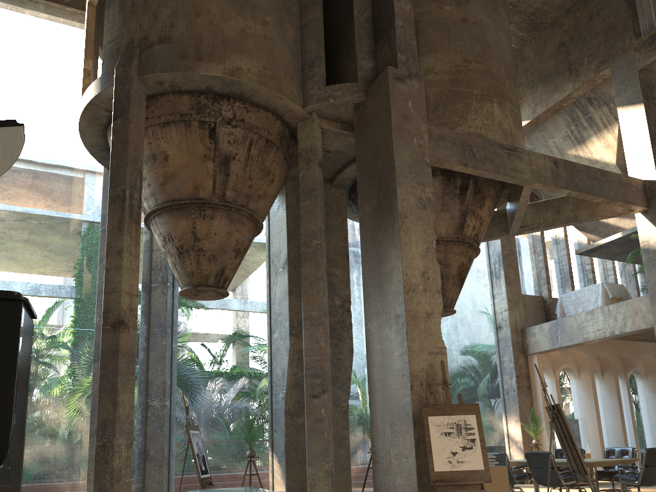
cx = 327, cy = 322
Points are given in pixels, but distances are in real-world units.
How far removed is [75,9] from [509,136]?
9.60m

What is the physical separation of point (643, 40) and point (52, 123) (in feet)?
74.1

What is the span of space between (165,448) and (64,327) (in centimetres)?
3827

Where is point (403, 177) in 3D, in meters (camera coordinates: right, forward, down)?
(1.06, 7.88, -2.02)

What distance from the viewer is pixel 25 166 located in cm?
4211

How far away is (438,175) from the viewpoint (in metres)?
10.5

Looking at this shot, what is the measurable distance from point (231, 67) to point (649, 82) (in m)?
9.49

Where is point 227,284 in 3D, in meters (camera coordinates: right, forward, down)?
(-1.67, 9.39, -0.63)

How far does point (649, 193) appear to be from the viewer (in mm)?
11760

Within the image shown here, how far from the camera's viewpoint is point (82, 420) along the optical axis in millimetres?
38858

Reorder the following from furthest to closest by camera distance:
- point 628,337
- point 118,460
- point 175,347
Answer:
point 175,347 → point 628,337 → point 118,460

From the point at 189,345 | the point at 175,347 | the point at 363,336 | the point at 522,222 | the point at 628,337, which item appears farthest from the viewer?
the point at 189,345

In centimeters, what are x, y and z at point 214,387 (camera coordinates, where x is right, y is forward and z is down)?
(-867, 4295, 497)

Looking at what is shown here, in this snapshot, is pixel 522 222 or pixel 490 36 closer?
pixel 490 36

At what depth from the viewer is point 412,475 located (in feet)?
23.1

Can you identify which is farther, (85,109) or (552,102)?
(552,102)

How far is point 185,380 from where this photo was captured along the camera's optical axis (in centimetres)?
3988

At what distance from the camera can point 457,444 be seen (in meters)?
6.67

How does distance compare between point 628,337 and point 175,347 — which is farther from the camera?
point 175,347

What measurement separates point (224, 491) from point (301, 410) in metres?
3.04

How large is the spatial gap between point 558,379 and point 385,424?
973 centimetres

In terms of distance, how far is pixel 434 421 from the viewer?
6801mm

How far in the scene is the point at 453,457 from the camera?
6593mm
